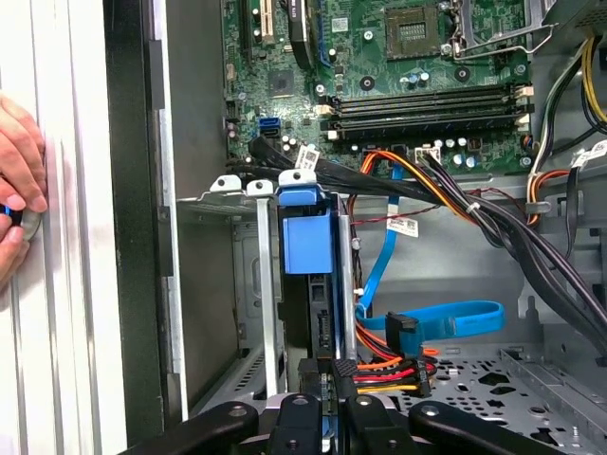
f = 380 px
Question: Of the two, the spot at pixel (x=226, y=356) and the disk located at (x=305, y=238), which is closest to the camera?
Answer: the disk located at (x=305, y=238)

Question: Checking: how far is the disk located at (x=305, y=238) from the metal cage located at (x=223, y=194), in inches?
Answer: approx. 1.8 in

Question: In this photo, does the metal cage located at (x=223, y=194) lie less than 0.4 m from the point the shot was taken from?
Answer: yes

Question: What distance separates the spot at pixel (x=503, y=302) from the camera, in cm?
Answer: approx. 31.0 cm

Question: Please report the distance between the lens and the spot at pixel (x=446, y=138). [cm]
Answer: approx. 29.2 cm

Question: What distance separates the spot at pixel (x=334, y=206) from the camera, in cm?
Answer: approx. 18.4 cm

